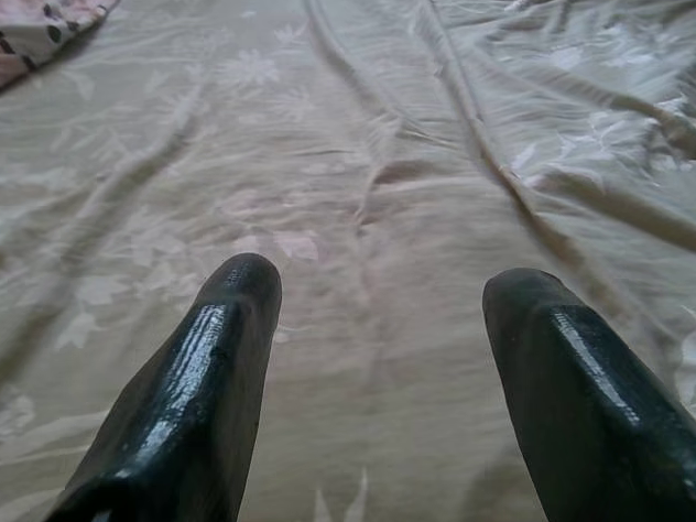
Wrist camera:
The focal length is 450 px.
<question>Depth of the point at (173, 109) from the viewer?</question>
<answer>Around 496 mm.</answer>
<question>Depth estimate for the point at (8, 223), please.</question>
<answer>Around 388 mm.</answer>
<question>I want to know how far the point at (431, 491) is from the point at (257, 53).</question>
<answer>Around 542 mm.</answer>
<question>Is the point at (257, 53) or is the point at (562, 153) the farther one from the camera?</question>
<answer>The point at (257, 53).</answer>
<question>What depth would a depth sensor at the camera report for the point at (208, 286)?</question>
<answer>Around 87 mm.</answer>
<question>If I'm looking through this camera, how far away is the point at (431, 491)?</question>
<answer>Around 234 mm.</answer>
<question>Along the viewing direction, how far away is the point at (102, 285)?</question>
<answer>Around 337 mm.</answer>
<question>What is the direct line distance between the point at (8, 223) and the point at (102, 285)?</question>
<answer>Around 134 mm.</answer>
